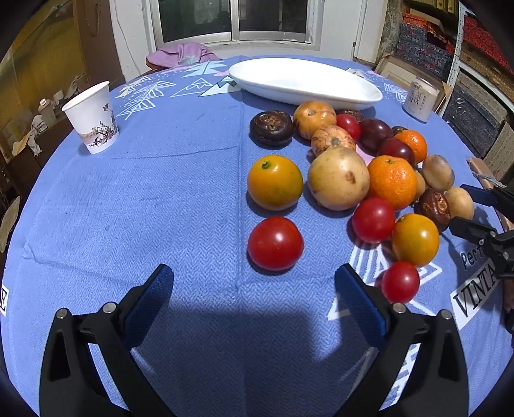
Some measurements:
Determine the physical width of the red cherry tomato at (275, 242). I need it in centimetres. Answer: 2.9 centimeters
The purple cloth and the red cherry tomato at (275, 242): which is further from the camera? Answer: the purple cloth
